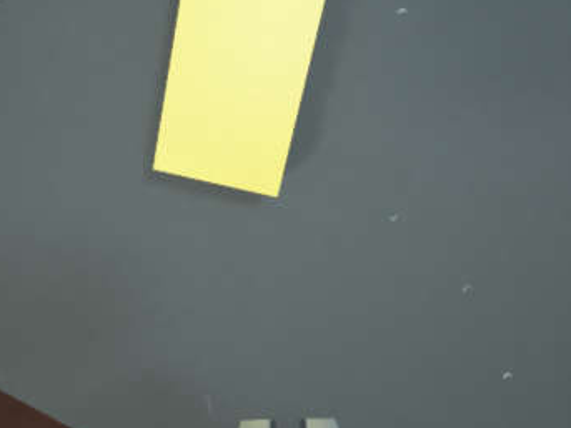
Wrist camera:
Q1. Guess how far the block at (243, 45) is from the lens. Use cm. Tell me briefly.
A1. 17.0 cm from the camera.

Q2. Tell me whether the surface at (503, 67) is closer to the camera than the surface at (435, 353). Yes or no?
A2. yes

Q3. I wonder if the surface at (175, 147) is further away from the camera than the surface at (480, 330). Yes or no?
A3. no

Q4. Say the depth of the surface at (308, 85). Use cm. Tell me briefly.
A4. Roughly 19.4 cm from the viewpoint.

